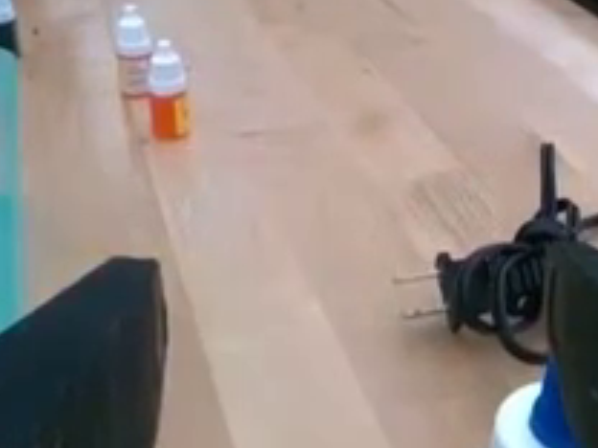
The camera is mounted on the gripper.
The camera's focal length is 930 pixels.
[request] Answer this for the image: the spot at (102,429) closer to the camera than the spot at (194,251)? True or false?
[reply] true
[request] Which one's further back, the spot at (24,437) or the spot at (173,61)?
[reply] Comparing how far the spot at (24,437) and the spot at (173,61) are from the camera, the farther is the spot at (173,61).
[request] What is the direct line distance between the spot at (173,61) and the spot at (332,122)?
[reply] The estimated distance from the spot at (332,122) to the spot at (173,61) is 9 cm.
[request] Quick one: how much further out is the spot at (332,122) than the spot at (268,282)?
[reply] The depth of the spot at (332,122) exceeds that of the spot at (268,282) by 11 cm.
[request] If you measured straight from the spot at (102,429) to the spot at (194,251) with a ruler, what would you get?
[reply] The real-world distance between the spot at (102,429) and the spot at (194,251) is approximately 30 cm.
[request] From this vantage point, how far off is the spot at (260,242)?
[reply] Seen from the camera, the spot at (260,242) lies at a depth of 38 cm.
